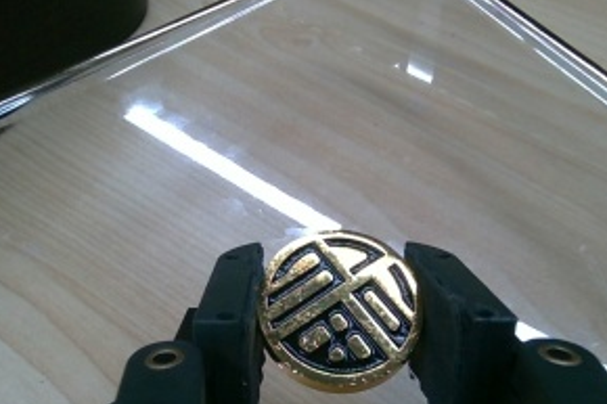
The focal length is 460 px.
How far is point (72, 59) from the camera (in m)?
0.205
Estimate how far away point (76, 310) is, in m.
0.157
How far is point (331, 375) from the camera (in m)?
0.077
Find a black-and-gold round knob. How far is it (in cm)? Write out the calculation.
Position in the image: (340, 310)
Edges: (339, 233), (339, 390)
Apparent size = 390 − 233 = 157 px
Physical size ≈ 2.8 cm
Distance = focal length × physical size ÷ apparent size = 460 × 2.8 ÷ 157 = 8.2 cm
